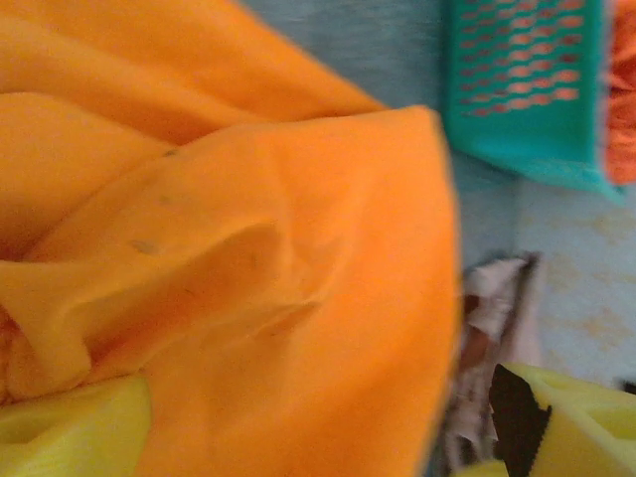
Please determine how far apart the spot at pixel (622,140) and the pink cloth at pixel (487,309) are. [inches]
9.5 inches
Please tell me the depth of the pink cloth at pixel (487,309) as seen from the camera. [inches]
13.2 inches
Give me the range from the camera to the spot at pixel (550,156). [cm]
25.0 centimetres
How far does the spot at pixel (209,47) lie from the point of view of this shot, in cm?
13.2 centimetres
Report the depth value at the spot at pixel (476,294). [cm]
33.3 centimetres
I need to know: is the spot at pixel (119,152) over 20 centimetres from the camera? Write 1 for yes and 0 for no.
0
